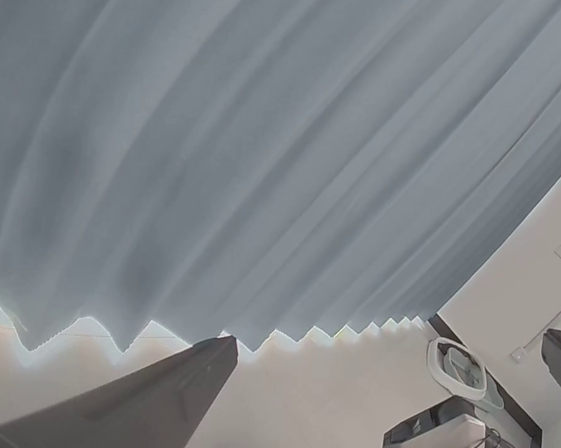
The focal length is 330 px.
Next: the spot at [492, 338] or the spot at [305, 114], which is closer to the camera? spot at [305, 114]
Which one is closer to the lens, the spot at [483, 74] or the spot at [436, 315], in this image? spot at [483, 74]
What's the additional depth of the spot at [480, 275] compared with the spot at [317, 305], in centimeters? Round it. 81
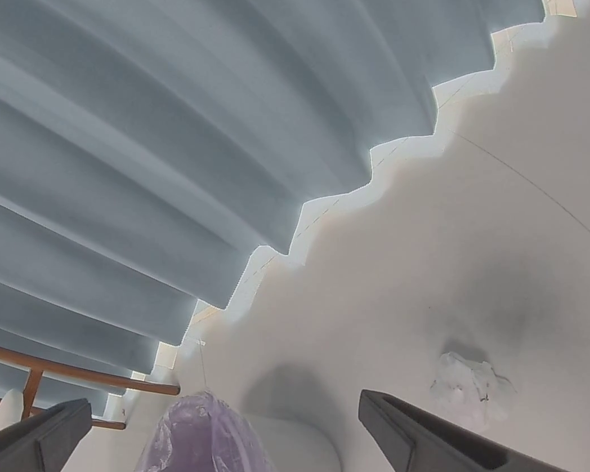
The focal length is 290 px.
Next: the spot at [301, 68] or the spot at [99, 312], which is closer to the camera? spot at [301, 68]
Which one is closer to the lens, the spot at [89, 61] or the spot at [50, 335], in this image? spot at [89, 61]
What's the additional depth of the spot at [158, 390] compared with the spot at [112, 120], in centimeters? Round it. 30
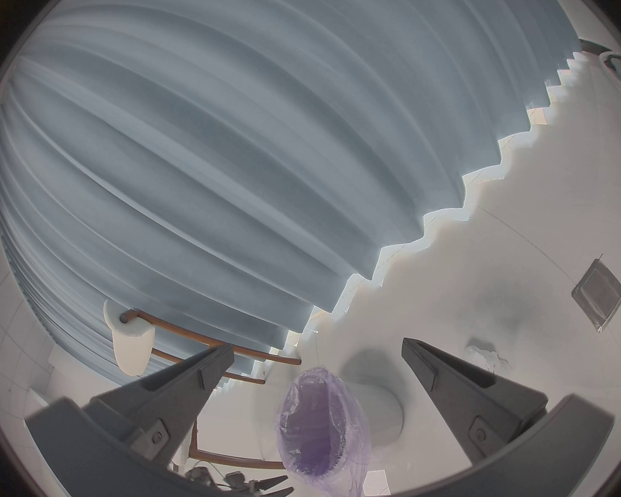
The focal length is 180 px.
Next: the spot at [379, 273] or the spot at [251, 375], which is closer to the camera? spot at [379, 273]
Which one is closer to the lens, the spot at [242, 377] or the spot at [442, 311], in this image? spot at [442, 311]
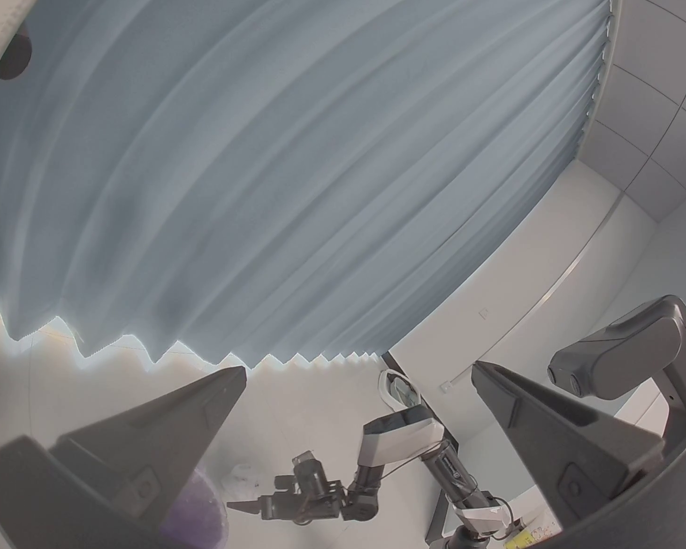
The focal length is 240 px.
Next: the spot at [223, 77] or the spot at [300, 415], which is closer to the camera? spot at [223, 77]
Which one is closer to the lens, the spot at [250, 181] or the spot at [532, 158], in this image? spot at [250, 181]
